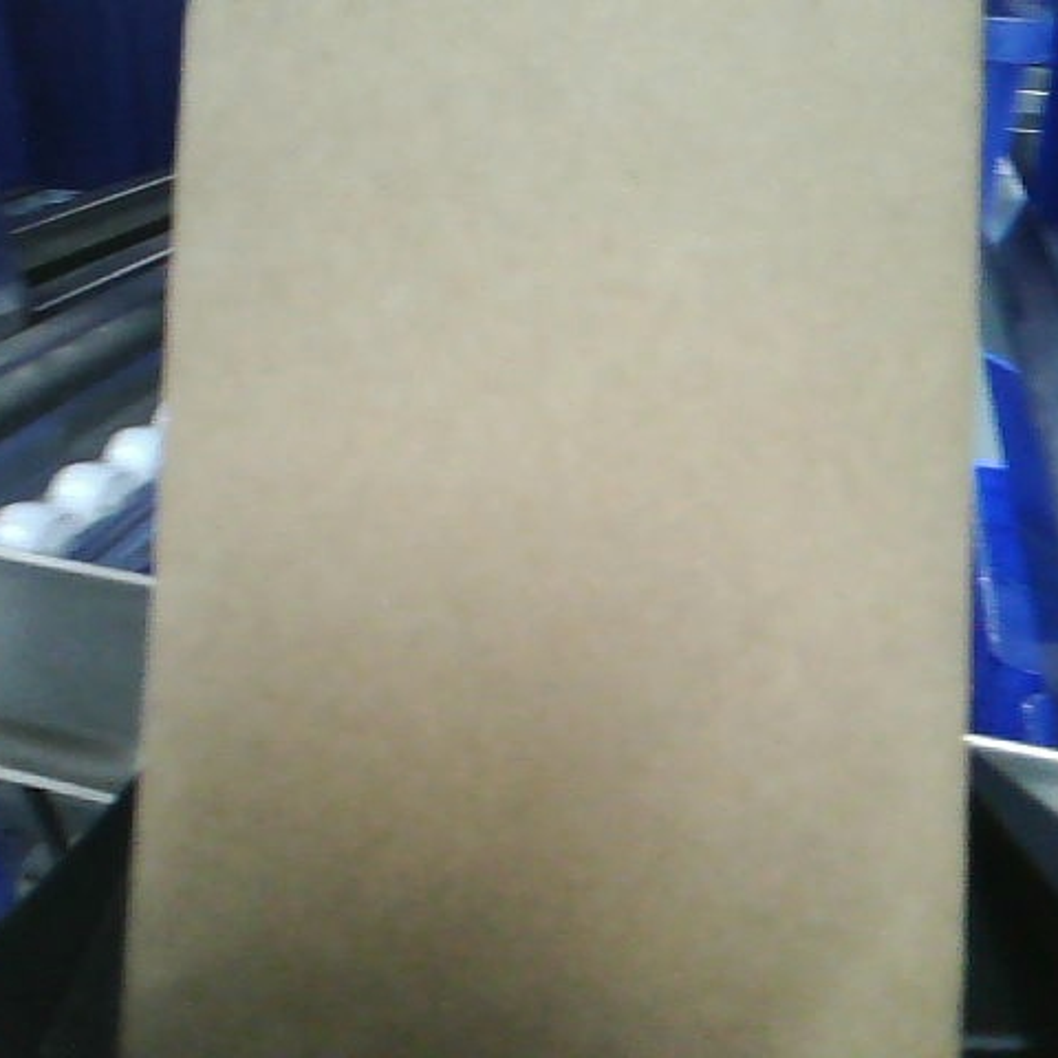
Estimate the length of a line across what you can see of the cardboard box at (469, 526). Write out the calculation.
True span ≈ 5.8 cm
Opposite edges: (160, 520), (969, 538)
Apparent span = √((969 − 160)² + (538 − 520)²) = 809 px
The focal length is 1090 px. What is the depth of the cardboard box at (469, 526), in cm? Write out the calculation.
Depth = focal length × true span / apparent span = 1090 × 5.8 / 809 = 7.8 cm
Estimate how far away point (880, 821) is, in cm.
7.9
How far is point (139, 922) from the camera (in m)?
0.079
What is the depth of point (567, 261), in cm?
7.6
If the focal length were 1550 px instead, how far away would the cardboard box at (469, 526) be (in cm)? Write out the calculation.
Depth = focal length × true span / apparent span = 1550 × 5.8 / 809 = 11.1 cm
